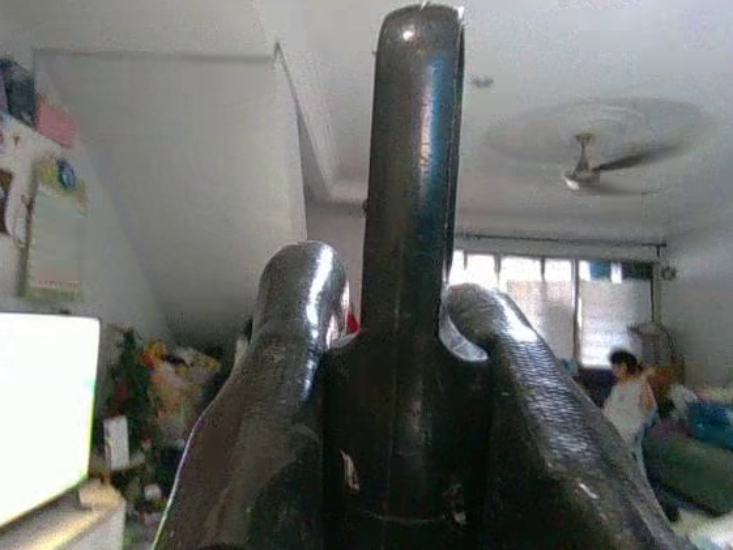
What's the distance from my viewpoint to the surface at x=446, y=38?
About 7.2cm
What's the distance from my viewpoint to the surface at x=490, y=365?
About 6.9cm
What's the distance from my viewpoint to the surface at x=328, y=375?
About 6.9cm
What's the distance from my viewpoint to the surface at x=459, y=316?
About 8.0cm
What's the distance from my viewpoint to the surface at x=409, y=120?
About 7.0cm
